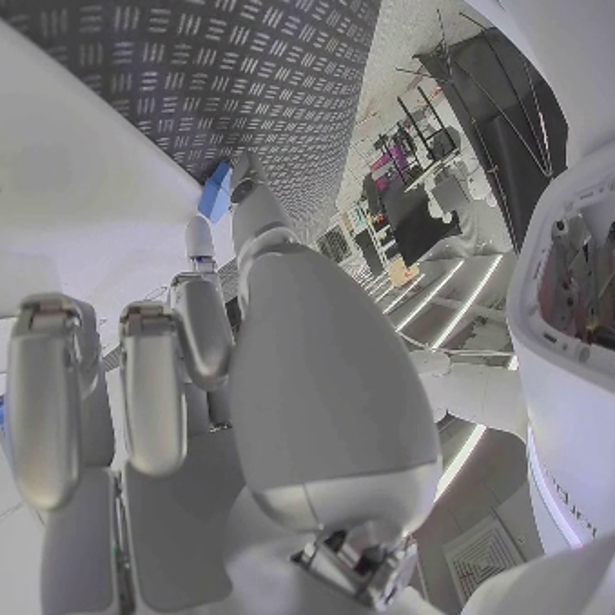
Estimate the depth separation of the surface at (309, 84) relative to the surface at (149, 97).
44 millimetres
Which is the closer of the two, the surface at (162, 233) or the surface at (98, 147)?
the surface at (98, 147)
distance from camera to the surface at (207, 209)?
124 millimetres
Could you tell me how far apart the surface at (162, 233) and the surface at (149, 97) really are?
81 millimetres
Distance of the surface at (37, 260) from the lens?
63 millimetres
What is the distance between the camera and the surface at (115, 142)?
60 millimetres
